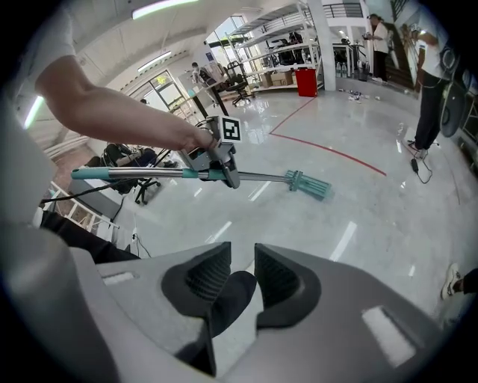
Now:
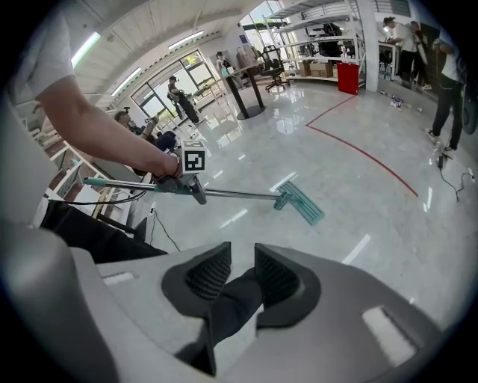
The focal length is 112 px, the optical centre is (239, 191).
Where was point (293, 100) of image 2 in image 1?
[260, 111]
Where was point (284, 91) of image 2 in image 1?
[250, 104]
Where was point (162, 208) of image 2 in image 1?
[144, 232]
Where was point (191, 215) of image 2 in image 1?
[173, 235]
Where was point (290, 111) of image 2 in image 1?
[259, 122]
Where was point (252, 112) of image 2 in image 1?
hidden
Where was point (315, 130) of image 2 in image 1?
[279, 136]
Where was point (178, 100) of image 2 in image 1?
hidden
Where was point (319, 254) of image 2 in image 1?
[299, 249]
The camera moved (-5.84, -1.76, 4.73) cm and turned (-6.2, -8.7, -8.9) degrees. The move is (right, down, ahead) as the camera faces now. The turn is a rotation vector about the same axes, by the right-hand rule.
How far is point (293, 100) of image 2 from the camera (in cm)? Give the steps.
In image 1: (260, 111)
Lens distortion: too large to triangulate
Depth ≈ 138.4 cm
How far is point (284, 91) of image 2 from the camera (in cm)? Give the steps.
In image 1: (250, 104)
Lens distortion: too large to triangulate
Depth ≈ 170.3 cm
